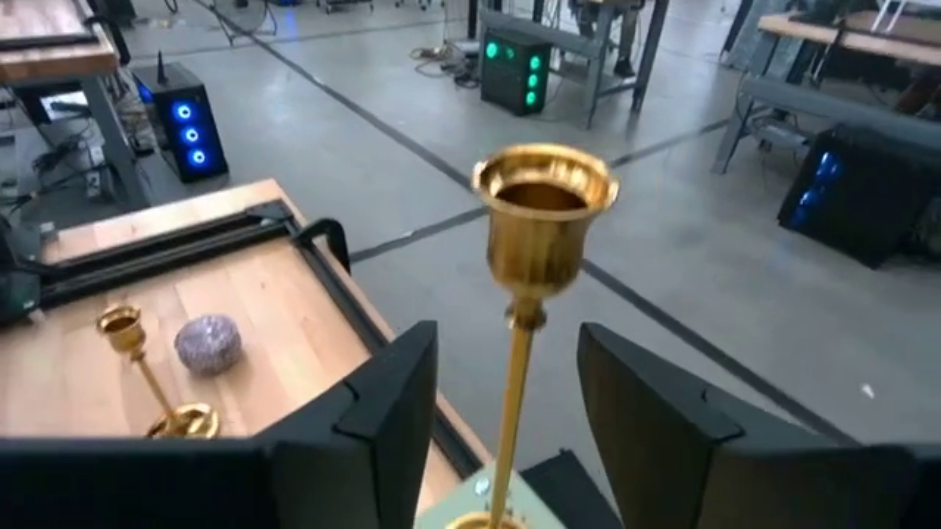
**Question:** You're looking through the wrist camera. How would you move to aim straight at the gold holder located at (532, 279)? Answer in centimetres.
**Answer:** right by 0.5, up by 1.1

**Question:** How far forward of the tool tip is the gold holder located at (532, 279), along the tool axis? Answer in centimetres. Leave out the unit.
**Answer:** 1.0

